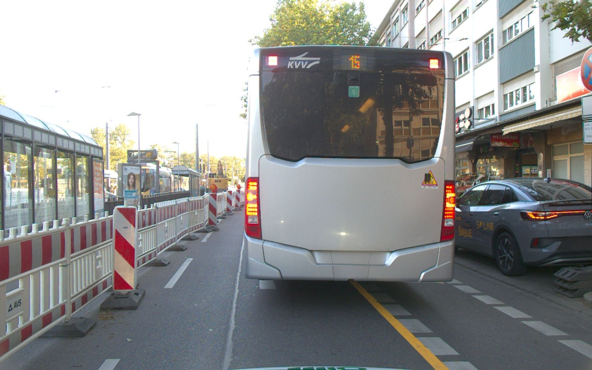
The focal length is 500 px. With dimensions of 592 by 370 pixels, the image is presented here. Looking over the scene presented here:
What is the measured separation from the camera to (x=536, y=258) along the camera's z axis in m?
7.90

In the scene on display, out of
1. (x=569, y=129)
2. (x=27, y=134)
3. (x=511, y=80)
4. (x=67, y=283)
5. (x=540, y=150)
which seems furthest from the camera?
(x=511, y=80)

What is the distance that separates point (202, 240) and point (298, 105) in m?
8.63

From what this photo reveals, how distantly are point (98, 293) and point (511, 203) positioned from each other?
6.73m

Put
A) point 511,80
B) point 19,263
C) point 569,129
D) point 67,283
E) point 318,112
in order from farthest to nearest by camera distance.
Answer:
point 511,80 > point 569,129 > point 318,112 > point 67,283 > point 19,263

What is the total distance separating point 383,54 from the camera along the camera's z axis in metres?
5.84

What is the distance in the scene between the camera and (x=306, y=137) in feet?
18.7

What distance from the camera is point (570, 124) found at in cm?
1749

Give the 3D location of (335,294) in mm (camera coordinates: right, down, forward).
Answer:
(454, 1384, 6440)

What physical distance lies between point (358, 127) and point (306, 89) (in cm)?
74

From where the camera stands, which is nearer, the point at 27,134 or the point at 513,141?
the point at 27,134

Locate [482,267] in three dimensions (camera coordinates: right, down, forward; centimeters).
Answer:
(340, 153, 934)

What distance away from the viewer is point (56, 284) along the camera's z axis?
15.7ft

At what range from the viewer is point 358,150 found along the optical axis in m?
5.72

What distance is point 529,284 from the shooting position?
775 cm

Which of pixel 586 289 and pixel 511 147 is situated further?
pixel 511 147

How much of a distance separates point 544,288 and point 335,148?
4.13 metres

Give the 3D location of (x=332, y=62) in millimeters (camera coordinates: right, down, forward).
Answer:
(369, -1333, 5810)

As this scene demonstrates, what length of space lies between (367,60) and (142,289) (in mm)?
4161

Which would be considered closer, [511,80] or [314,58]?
[314,58]

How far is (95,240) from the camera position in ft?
19.7

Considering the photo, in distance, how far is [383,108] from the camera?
5739 mm

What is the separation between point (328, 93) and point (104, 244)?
3350 mm
